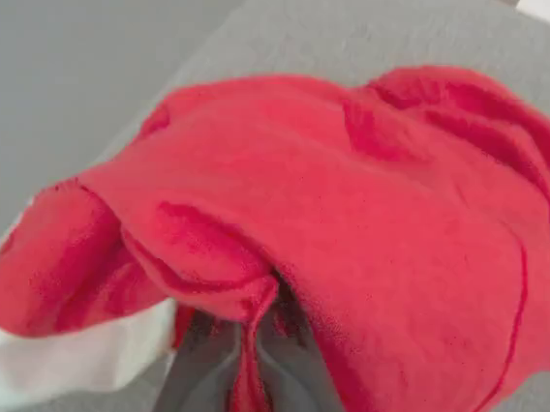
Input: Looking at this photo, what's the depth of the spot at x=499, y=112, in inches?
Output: 7.1 inches
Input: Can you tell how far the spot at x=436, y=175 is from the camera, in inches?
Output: 6.2 inches
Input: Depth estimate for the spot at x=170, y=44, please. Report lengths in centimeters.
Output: 75.0 centimeters
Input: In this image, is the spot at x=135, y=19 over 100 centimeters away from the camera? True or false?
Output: False
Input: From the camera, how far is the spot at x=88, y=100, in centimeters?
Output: 68.8 centimeters
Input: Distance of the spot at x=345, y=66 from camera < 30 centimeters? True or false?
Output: True
